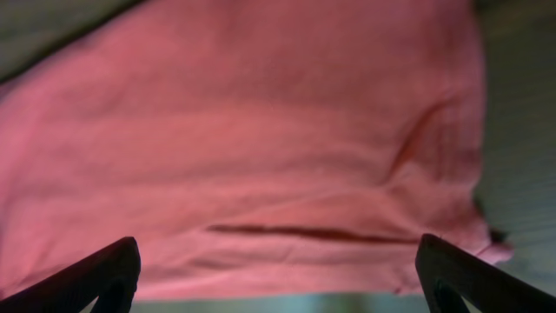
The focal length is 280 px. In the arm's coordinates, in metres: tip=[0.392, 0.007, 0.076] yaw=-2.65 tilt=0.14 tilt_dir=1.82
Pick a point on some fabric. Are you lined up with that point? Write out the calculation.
Fabric: pixel (246, 131)
Going straight down, the gripper lands at: (281, 135)
Gap right in the picture ~ -0.021 m
Gap up in the picture ~ 0.002 m
Picture right, in the arm's axes = (cos(yaw), sin(yaw)) = (cos(-2.65), sin(-2.65)) = (-0.882, -0.472)
Picture up, in the arm's axes = (-sin(yaw), cos(yaw)) = (0.472, -0.882)
Move = gap right * picture right + gap up * picture up = -0.021 * (-0.882, -0.472) + 0.002 * (0.472, -0.882) = (0.019, 0.008) m
New position = tip + move = (0.392, 0.007) + (0.019, 0.008) = (0.411, 0.015) m
Distance to move = sqrt(0.019**2 + 0.008**2) = 0.021 m
Lined up (within 0.02 m)? 0.021 >= 0.02, so no
